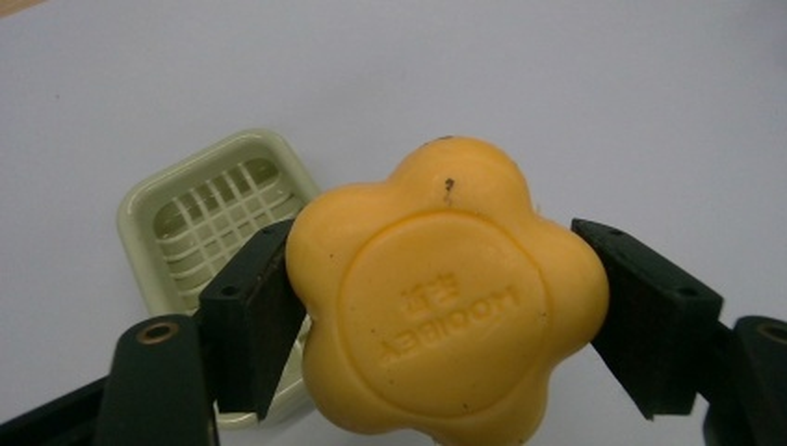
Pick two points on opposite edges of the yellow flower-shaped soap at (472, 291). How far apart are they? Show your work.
Real span ≈ 5.4 cm
Edge pixels: (310, 316), (603, 272)
Span in pixels = √((603 − 310)² + (316 − 272)²) = 296 px
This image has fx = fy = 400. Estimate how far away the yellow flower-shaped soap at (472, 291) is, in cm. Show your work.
Depth = focal length × real span / span in pixels = 400 × 5.4 / 296 = 7.3 cm
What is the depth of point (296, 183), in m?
0.188
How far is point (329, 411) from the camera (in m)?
0.071
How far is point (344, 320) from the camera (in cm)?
6.8
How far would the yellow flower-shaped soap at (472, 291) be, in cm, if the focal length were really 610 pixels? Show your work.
Depth = focal length × real span / span in pixels = 610 × 5.4 / 296 = 11.1 cm
